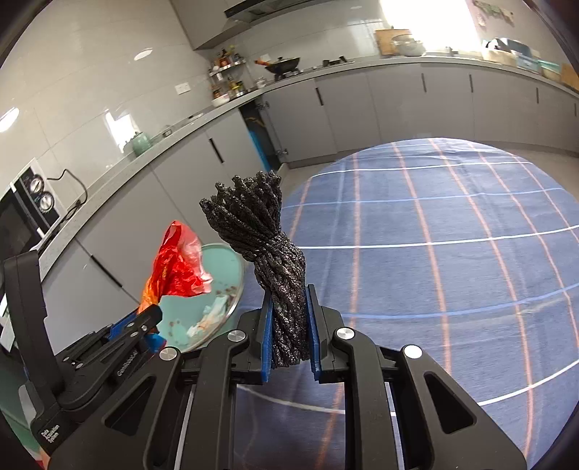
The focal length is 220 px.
Depth-wise, the spot at 351,313 or the spot at 176,300: which comes first? The spot at 351,313.
Give the 3D distance separating the spot at 153,110 and the spot at 351,313. Around 1.73 metres.
Next: the spot at 476,272 or the spot at 303,97, which is closer to the camera? The spot at 476,272.
The spot at 153,110 is how far from the camera? Around 1.20 metres.
Find the distance between the spot at 309,159 and the camera. Around 1.83 metres.
Camera distance of the spot at 256,51? Around 1.63 metres.
Please determine how far apart the spot at 256,51 and the spot at 309,159 are. Around 1.28 metres.
